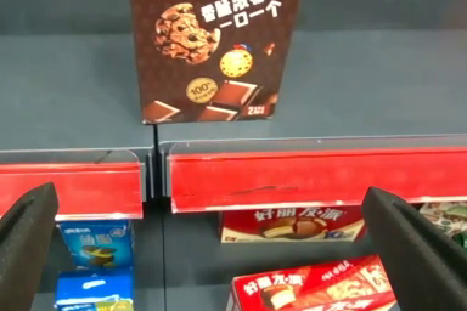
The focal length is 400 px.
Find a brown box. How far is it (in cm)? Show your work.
Pixel: (212, 34)
Opposite edges: (136, 57), (285, 57)
Apparent size = 285 - 136 = 149 px
True size ≈ 9.5 cm
Distance = focal length · true size / apparent size = 400 · 9.5 / 149 = 25.5 cm
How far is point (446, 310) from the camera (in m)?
0.086
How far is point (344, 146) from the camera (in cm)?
27.4
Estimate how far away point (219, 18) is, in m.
0.229
